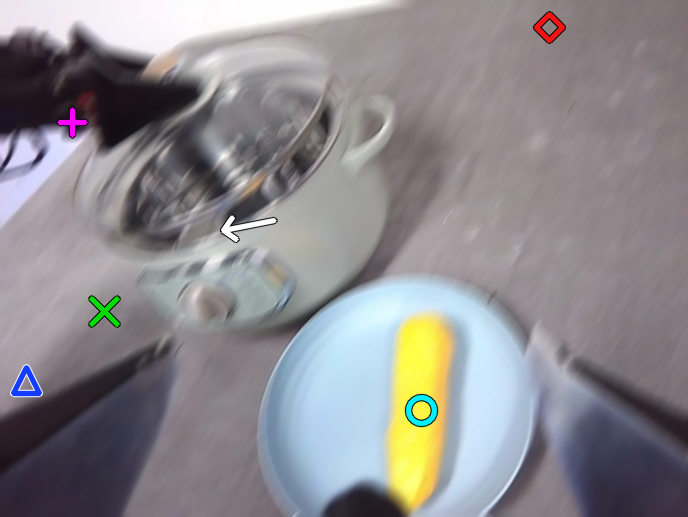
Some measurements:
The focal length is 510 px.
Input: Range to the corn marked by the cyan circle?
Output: About 0.333 meters
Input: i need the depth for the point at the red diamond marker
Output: About 0.618 meters
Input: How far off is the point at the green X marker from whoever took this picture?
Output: About 0.580 meters
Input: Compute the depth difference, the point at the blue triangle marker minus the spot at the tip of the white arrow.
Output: About 0.181 meters
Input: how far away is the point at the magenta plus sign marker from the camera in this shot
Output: About 0.381 meters
